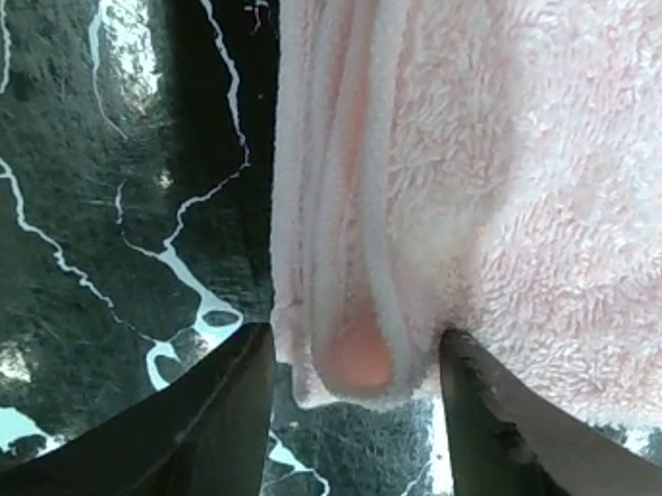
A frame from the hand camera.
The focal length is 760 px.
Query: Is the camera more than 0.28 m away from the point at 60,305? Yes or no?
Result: No
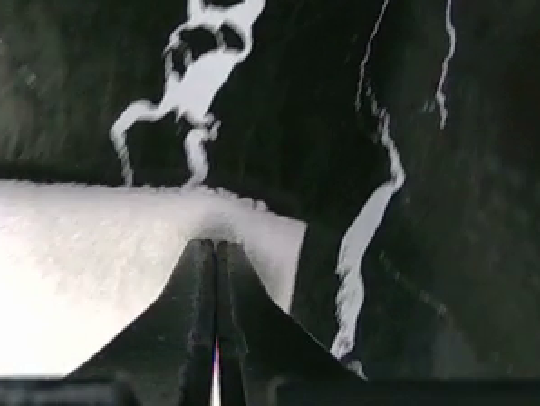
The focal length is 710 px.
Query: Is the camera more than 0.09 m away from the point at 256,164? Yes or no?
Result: Yes
